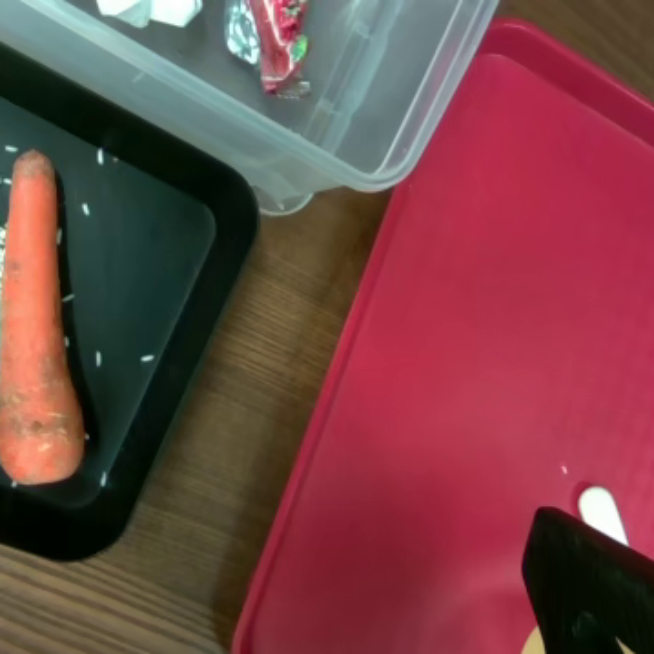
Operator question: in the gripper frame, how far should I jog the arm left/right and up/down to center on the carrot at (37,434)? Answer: Left by 8.5 cm, down by 7.5 cm
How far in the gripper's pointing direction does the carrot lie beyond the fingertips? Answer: 13.0 cm
